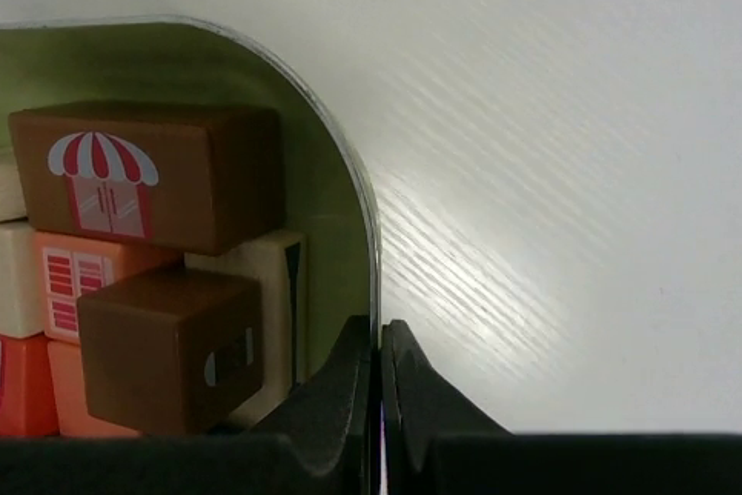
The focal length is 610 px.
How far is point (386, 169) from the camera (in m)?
0.21
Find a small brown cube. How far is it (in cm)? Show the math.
Position in the image: (172, 345)
Edges: (83, 356), (261, 347)
Apparent size = √((261 - 83)² + (356 - 347)²) = 178 px
Real size ≈ 4.0 cm
Depth = focal length · real size / apparent size = 610 · 4.0 / 178 = 13.7 cm
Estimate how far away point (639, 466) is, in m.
0.03
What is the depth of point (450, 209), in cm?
21.0
